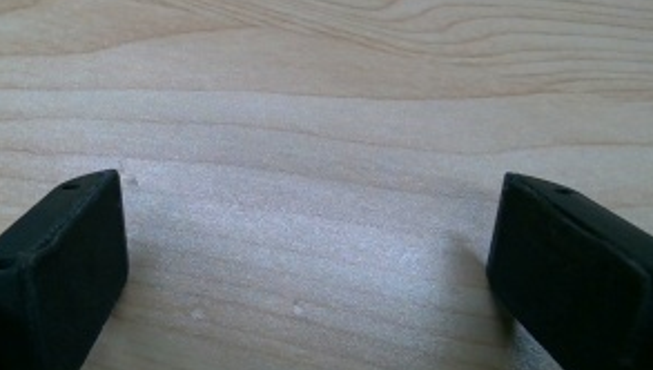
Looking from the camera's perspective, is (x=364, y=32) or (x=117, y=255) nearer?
(x=117, y=255)

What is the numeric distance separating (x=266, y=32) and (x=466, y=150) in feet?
0.201

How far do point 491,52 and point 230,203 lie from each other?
0.082 meters

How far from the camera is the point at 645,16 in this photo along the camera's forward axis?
0.487 feet

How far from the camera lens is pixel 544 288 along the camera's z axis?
8.1 centimetres

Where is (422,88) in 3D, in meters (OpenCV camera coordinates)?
(0.024, -0.025, 0.128)

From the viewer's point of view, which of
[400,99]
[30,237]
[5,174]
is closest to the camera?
[30,237]

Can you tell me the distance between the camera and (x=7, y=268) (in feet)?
0.187

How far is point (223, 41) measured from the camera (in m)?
0.129

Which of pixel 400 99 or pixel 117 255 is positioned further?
pixel 400 99

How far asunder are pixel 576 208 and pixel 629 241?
1.0 centimetres

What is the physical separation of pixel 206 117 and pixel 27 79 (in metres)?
0.049

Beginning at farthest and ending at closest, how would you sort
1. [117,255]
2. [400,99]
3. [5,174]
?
1. [400,99]
2. [5,174]
3. [117,255]

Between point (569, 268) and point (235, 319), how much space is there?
0.060m

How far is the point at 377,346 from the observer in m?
0.098

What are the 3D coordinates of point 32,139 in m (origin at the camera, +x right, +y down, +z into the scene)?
(-0.071, -0.011, 0.109)

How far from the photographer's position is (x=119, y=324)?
9.3 centimetres

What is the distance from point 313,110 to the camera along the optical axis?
0.399ft

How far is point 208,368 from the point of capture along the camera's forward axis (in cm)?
9.2

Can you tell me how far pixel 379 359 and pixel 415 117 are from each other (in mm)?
59

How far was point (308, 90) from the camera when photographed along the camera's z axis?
0.124 metres

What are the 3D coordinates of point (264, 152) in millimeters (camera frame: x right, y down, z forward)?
(-15, -8, 115)
